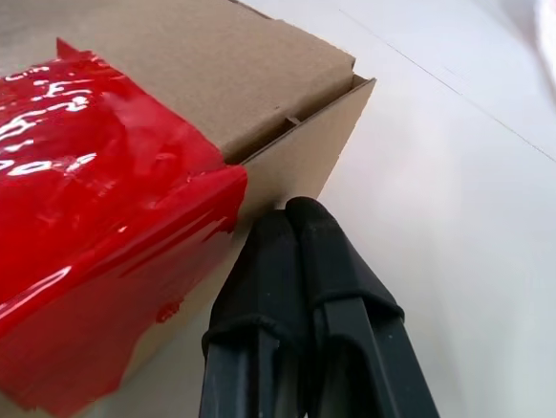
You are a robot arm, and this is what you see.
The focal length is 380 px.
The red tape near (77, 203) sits 57 millimetres from the camera.
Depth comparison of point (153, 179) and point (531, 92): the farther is point (531, 92).
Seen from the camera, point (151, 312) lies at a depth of 73 millimetres.
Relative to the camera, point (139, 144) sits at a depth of 64 millimetres.
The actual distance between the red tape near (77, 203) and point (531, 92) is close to 299 millimetres.
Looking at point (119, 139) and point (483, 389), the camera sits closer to point (119, 139).
